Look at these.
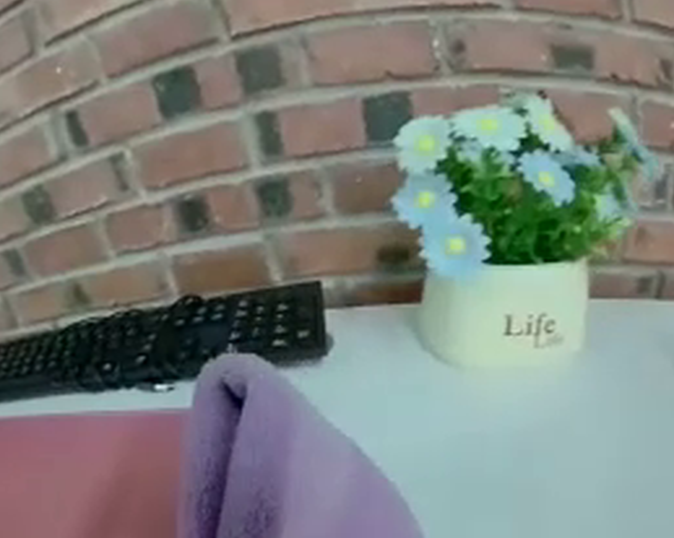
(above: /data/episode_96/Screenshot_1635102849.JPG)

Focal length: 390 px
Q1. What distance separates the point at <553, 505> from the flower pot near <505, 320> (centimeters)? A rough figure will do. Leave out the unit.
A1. 13

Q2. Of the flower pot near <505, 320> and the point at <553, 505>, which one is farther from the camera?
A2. flower pot near <505, 320>

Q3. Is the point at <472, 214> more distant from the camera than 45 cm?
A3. no

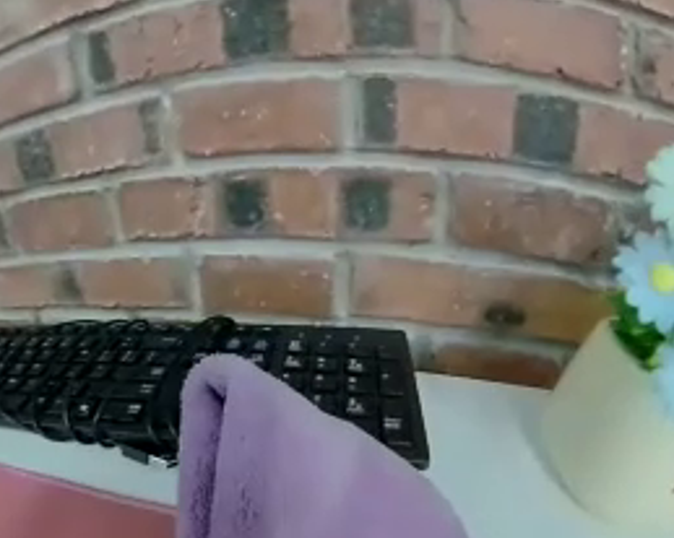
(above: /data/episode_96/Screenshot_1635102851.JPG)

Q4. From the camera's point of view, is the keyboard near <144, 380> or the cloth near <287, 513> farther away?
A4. keyboard

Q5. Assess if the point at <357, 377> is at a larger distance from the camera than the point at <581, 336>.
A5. no

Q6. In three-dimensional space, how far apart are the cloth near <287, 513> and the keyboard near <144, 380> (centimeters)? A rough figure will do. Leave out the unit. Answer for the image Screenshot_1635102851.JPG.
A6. 17

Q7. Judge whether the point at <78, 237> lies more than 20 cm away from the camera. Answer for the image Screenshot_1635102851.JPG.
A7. yes

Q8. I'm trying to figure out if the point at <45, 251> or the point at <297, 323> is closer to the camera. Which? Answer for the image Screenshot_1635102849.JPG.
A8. point at <297, 323>

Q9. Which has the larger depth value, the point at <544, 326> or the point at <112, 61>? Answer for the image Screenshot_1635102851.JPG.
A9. point at <544, 326>

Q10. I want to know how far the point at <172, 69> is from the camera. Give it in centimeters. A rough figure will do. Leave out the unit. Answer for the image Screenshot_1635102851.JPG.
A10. 26

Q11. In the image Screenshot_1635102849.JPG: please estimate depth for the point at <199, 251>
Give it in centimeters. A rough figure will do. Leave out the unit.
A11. 41

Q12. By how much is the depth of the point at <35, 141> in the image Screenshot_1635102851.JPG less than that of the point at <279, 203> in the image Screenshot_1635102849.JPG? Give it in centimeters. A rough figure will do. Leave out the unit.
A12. 12

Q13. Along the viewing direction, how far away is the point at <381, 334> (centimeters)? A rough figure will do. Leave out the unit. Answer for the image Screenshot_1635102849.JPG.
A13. 35

